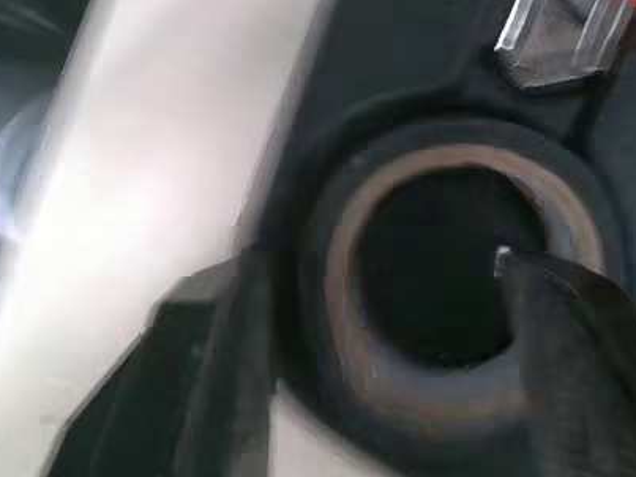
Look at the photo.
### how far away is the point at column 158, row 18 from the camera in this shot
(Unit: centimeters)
about 14.3 cm

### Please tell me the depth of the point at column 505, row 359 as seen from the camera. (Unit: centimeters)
about 10.5 cm

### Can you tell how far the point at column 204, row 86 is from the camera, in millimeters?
about 140 mm

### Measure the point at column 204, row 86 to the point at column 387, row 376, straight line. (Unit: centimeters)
about 7.7 cm

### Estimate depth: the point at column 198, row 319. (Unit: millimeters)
about 72 mm

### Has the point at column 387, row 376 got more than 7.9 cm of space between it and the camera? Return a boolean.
true

